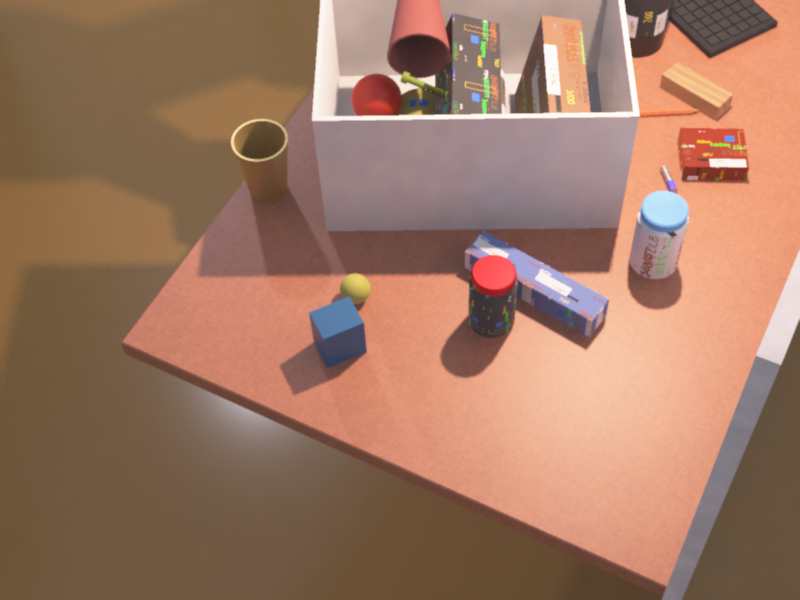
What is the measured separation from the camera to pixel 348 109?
181.2 cm

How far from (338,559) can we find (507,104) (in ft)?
2.807

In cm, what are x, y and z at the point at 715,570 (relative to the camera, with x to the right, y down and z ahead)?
(54.3, 46.5, 210.6)

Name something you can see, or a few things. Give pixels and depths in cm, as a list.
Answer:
- cup (418, 48): 168.3 cm
- ball (355, 288): 158.4 cm

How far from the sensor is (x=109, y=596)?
2115mm

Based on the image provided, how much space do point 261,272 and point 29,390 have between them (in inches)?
35.75

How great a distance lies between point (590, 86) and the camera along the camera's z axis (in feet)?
5.979

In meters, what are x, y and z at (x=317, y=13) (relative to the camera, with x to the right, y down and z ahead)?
(-0.198, -0.687, 2.938)

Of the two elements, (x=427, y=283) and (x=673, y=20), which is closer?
(x=427, y=283)

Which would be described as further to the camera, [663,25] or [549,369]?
[663,25]

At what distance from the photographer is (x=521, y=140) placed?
5.022 ft

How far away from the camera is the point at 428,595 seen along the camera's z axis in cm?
209.7

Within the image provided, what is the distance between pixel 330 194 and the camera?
1.622 meters

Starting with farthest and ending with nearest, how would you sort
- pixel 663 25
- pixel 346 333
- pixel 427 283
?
pixel 663 25 → pixel 427 283 → pixel 346 333

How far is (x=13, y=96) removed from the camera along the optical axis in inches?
110.69

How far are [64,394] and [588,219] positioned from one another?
1171mm

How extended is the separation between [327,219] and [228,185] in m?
1.019

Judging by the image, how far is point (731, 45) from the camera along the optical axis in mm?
1854
